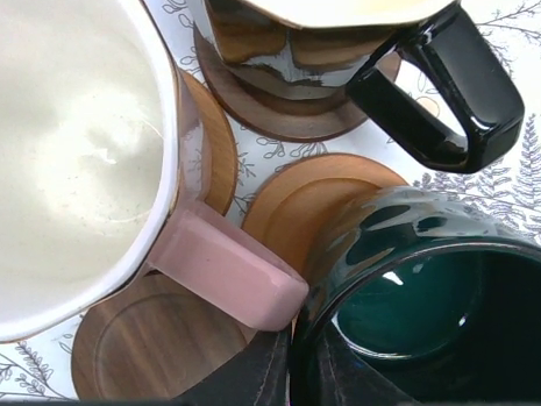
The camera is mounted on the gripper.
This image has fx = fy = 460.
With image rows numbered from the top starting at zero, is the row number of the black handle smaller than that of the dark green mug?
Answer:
Yes
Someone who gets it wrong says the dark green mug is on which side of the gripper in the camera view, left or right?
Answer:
Left
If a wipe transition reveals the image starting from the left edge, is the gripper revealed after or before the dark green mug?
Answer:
Before
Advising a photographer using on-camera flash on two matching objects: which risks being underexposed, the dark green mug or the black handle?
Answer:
The dark green mug
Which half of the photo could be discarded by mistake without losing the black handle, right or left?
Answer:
Left
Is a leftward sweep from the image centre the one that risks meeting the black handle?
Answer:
No
